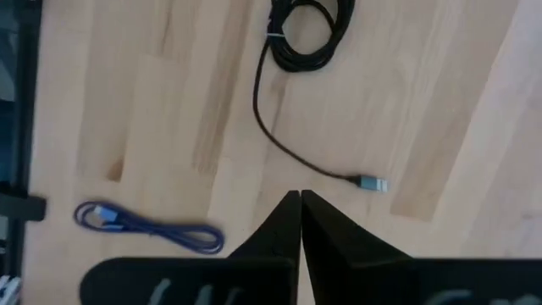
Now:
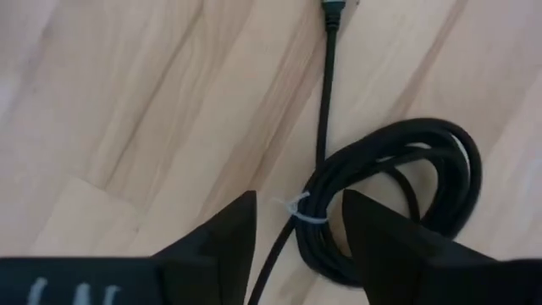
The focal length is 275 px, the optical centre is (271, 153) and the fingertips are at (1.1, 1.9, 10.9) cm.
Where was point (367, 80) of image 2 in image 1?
out of view
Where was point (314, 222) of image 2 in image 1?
[277, 35]
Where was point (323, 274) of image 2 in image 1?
[293, 72]
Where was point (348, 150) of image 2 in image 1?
out of view
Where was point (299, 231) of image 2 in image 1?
[272, 46]
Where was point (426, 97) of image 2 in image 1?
out of view
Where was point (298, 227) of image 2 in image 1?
[271, 43]
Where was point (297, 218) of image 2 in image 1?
[269, 36]
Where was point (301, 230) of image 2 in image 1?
[273, 45]
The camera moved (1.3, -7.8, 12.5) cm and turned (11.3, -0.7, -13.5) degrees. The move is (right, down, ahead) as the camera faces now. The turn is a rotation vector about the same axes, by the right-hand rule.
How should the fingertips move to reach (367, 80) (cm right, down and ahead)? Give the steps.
Same point in image 1: out of view, so can't triangulate
Estimated depth ≈ 13.8 cm
Right of the camera = (x - centre x) * depth / focal length = (367 - 271) * 13.8 / 275 = 4.8 cm
Down from the camera = (y - centre y) * depth / focal length = (80 - 153) * 13.8 / 275 = -3.7 cm
From the fingertips = (right, down, depth) - fingertips = (4.8, -3.7, 13.8) - (1.1, 1.9, 10.9) = (3.7, -5.6, 2.9) cm
Between the fingers? no
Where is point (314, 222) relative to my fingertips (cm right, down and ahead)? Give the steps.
Same point in image 1: (277, 35)
Lens distortion: small
Corrected for the turn = (277, 35) rotated by (-11.3, 0.7, 13.5) degrees = (300, 99)
Disparity in y = 99 - 222 = -123 px
Pixels from centre = 99 - 153 = -54 px
Depth = (focal length * move down - pixels from centre * move ahead) / disparity = (275 * (-7.8) - (-54) * 12.5) / (-123) = (-2145 - (-675)) / (-123) = -1470 / (-123) = 12.0 cm
Right of the camera = (x - centre x) * depth / focal length = (314 - 271) * 12.0 / 275 = 1.9 cm
Down from the camera = (y - centre y) * depth / focal length = (222 - 153) * 12.0 / 275 = 3.0 cm
From the fingertips = (right, down, depth) - fingertips = (1.9, 3.0, 12.0) - (1.1, 1.9, 10.9) = (0.8, 1.1, 1.1) cm
Between the fingers? maybe
